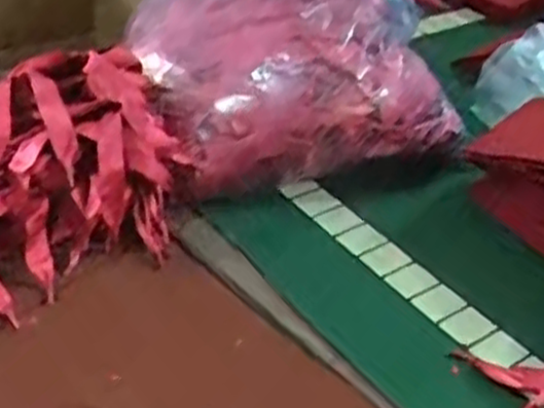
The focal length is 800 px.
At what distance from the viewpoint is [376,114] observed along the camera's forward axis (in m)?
0.718

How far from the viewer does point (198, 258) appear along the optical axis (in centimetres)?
69.6

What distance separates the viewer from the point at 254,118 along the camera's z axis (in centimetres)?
70.6

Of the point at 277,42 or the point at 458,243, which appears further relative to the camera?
the point at 458,243

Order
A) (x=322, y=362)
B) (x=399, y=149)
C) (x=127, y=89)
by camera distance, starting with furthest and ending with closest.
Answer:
(x=399, y=149) > (x=127, y=89) > (x=322, y=362)

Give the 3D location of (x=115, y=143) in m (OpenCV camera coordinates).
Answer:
(-0.131, -0.051, 0.660)

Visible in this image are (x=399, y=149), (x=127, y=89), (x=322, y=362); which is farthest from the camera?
(x=399, y=149)

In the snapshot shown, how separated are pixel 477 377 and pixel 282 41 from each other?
13.34 inches

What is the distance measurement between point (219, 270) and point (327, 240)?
0.344ft

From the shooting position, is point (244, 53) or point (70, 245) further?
point (244, 53)

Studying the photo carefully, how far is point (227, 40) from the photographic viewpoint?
0.757 metres

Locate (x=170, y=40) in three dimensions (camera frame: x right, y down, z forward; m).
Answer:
(-0.102, -0.163, 0.788)

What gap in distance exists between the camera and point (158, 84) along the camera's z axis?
2.439 ft

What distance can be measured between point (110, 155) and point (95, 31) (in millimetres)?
1118

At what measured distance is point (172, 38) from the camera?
79.0 cm

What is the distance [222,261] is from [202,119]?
13.2 cm

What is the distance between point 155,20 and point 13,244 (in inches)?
12.14

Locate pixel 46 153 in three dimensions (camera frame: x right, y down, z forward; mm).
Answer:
(-186, -42, 650)

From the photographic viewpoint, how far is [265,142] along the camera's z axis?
0.705m

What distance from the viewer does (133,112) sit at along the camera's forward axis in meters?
0.679

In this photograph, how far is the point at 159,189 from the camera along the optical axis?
0.695 metres

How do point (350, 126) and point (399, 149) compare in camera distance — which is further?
point (399, 149)

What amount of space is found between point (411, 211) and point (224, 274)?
10.38 inches
